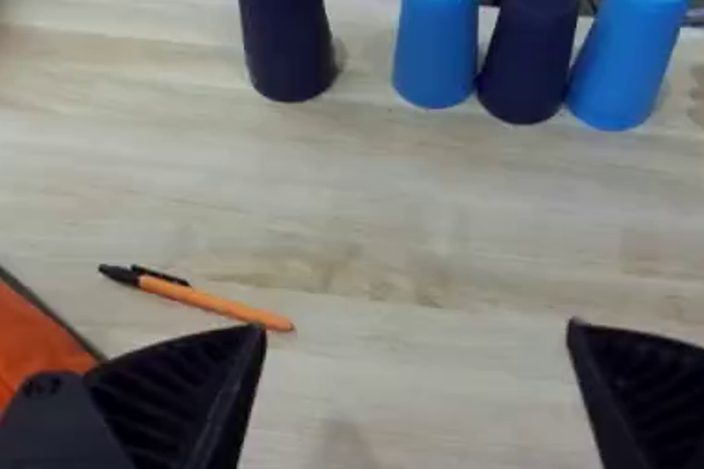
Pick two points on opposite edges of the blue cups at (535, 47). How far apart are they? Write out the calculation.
Actual size ≈ 6.0 cm
Edges: (493, 35), (569, 58)
Apparent size = √((569 - 493)² + (58 - 35)²) = 79 px
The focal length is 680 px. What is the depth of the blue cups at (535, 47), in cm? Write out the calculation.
Depth = focal length × actual size / apparent size = 680 × 6.0 / 79 = 51.6 cm
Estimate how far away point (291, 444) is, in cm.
43.6
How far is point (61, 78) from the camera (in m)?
0.574
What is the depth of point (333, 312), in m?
0.479
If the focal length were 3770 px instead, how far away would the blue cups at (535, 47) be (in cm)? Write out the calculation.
Depth = focal length × actual size / apparent size = 3770 × 6.0 / 79 = 286.3 cm
